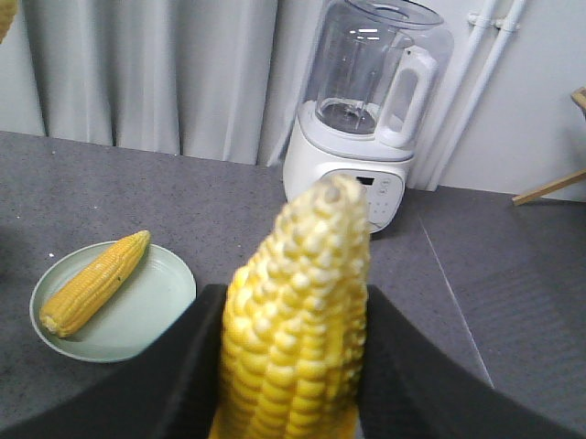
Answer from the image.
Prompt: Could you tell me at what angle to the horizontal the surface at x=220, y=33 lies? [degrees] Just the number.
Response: 90

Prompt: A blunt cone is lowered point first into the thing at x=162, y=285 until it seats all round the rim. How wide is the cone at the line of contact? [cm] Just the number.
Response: 18.1

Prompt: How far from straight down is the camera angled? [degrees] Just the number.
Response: 52

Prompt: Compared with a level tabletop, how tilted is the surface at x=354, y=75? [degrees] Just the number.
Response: 84

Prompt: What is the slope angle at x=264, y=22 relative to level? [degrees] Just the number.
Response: 84

